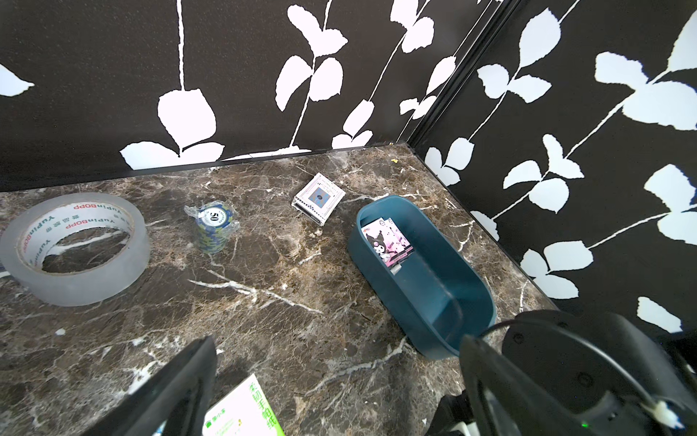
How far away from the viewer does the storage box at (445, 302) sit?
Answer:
43.9cm
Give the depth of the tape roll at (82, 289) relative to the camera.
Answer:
22.5cm
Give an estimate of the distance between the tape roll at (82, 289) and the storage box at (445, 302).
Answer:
48.3cm
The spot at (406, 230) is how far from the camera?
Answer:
48.2cm
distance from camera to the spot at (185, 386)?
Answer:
7.6cm
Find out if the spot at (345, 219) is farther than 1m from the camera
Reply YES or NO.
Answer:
NO
